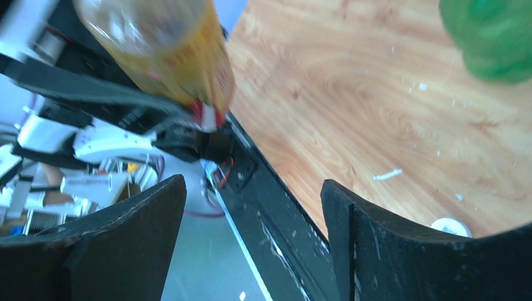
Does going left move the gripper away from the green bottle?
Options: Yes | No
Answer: Yes
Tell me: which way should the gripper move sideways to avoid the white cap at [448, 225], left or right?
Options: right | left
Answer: left
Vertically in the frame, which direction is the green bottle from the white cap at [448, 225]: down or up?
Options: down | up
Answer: up
